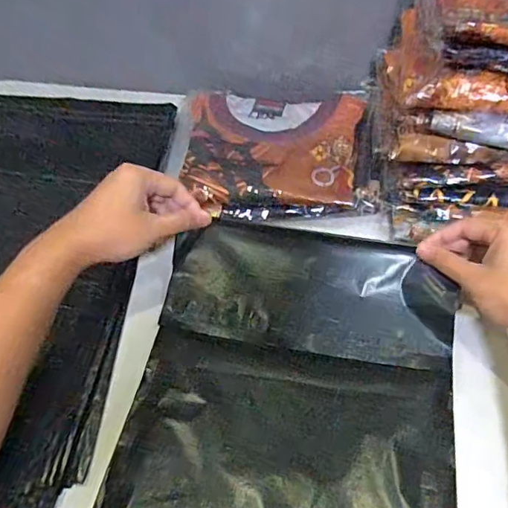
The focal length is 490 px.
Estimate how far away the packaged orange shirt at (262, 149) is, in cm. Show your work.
Edges: (182, 159), (367, 159)
True size ≈ 22.5 cm
Size in pixels = 367 - 182 = 185 px
Distance = focal length × true size / size in pixels = 490 × 22.5 / 185 = 59.6 cm
